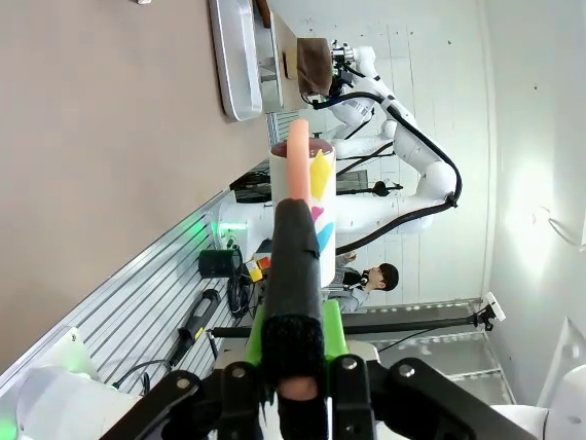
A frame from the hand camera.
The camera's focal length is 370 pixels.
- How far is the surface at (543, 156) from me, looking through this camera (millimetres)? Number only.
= 2464
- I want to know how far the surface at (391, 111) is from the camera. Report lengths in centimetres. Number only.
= 115.9
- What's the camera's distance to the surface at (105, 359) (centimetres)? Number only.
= 54.5
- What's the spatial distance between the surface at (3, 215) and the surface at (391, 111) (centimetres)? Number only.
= 112.8
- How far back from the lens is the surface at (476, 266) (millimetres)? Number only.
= 4125
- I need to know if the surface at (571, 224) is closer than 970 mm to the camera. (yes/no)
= no
